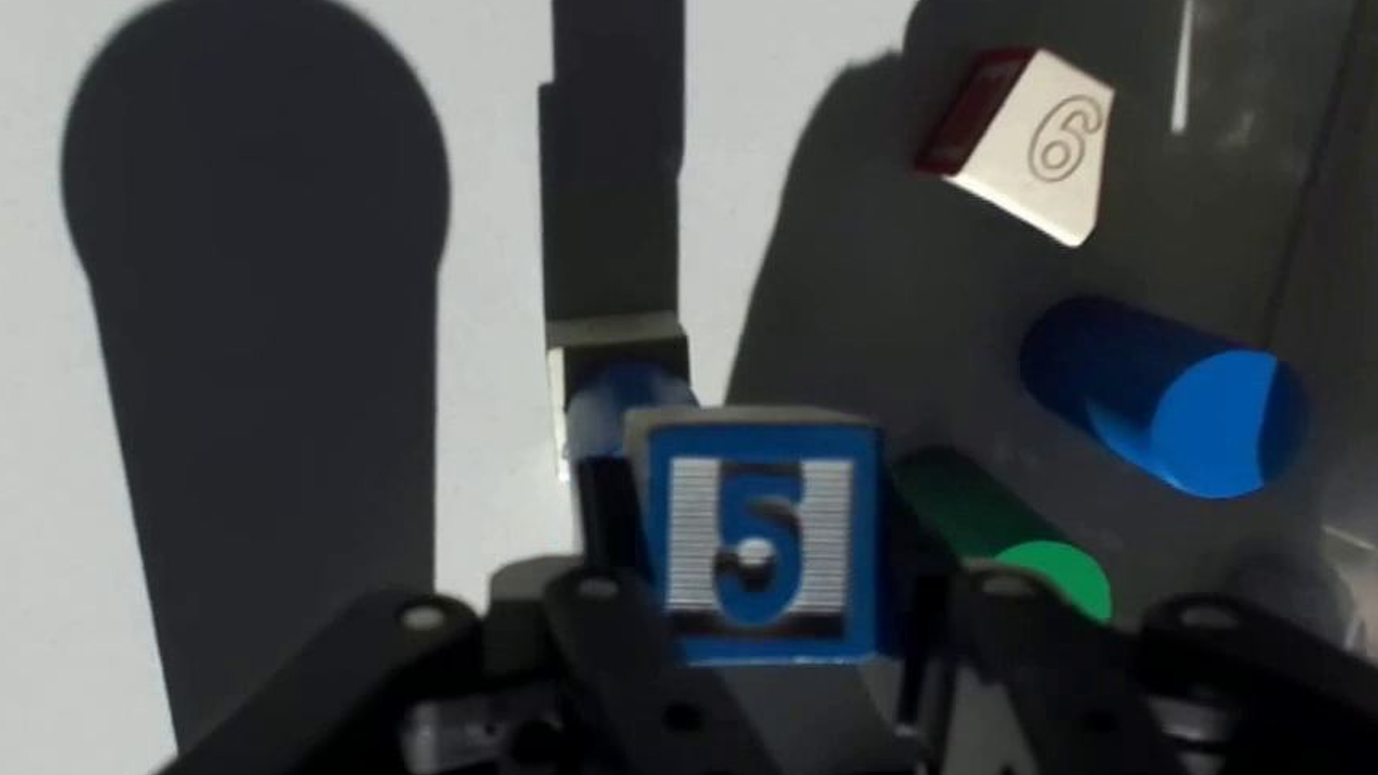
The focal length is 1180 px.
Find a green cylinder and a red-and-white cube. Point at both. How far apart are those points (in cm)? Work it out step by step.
Green cylinder: at (966, 507), depth: about 25.1 cm
Red-and-white cube: at (1016, 146), depth: about 23.6 cm
Offset across the image: about 7.4 cm
Depth offset = 25.1 - 23.6 = 1.5 cm
Straight-line distance = sqrt(offset across the image^2 + depth offset^2) = sqrt(7.4^2 + 1.5^2) = 7.6 cm
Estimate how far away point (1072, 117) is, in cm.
23.4
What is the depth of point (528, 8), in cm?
25.6
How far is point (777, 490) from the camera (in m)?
0.147
